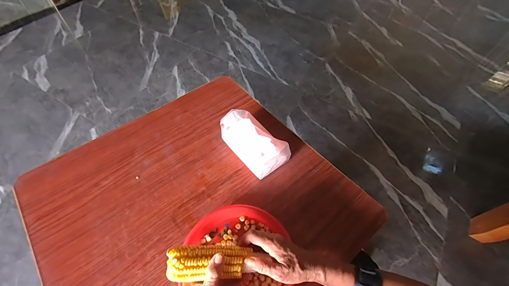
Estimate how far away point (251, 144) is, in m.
0.52
